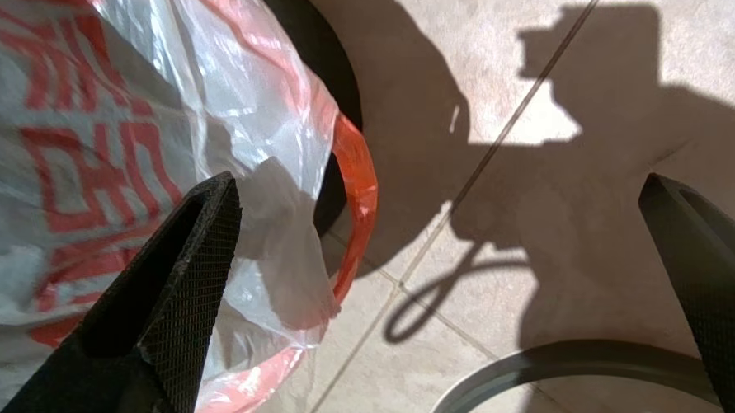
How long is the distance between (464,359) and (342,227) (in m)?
0.114

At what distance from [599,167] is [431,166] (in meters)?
0.093

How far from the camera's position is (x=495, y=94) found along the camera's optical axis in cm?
28.8

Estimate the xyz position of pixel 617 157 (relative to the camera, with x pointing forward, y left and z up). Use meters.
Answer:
(0.270, -0.131, 0.026)

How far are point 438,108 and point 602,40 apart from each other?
9.3 cm

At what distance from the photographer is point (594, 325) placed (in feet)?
0.958

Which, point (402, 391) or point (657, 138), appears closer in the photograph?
point (657, 138)

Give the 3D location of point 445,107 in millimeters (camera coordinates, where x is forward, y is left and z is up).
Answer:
(300, -44, 56)

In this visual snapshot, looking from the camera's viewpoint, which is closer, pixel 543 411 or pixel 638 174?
pixel 638 174

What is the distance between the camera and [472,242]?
311 mm

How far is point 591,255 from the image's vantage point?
0.285m

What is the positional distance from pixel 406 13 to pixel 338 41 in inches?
1.73

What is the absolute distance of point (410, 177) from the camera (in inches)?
12.50

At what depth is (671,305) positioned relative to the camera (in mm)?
274

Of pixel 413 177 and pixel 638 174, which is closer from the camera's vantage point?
pixel 638 174

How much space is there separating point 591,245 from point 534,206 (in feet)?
0.124

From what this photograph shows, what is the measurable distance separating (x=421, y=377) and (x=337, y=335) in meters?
0.063

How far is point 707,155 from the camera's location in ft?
0.830

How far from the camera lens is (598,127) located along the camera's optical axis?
270mm

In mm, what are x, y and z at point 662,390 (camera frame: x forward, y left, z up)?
(284, -165, -103)

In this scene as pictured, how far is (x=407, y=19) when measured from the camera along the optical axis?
29.8cm
